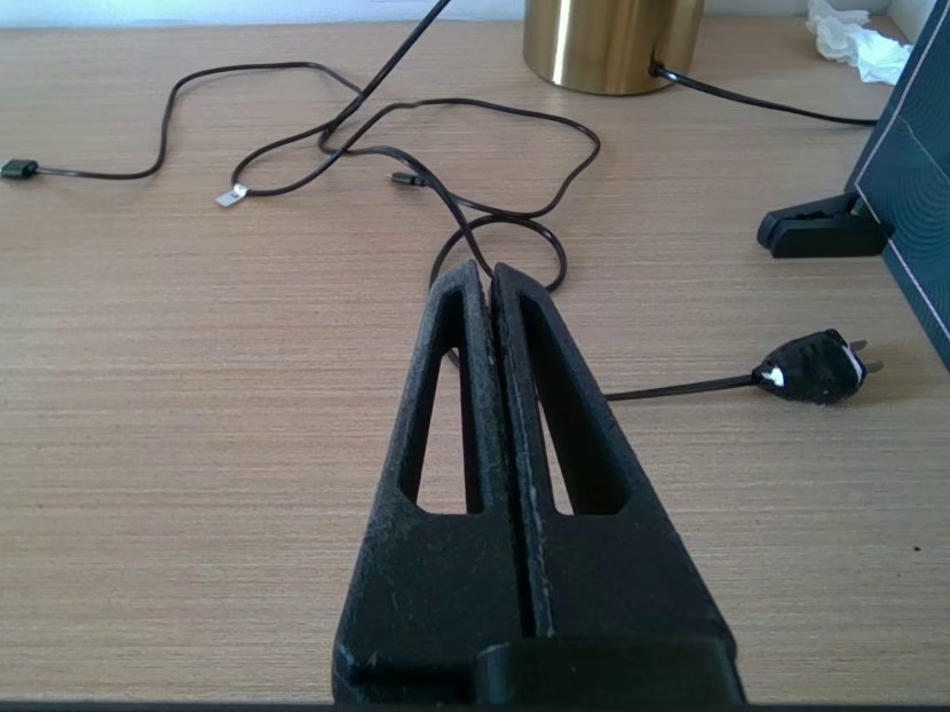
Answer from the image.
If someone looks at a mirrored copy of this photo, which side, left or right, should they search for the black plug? Left.
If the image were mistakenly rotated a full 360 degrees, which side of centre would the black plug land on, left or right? Right.
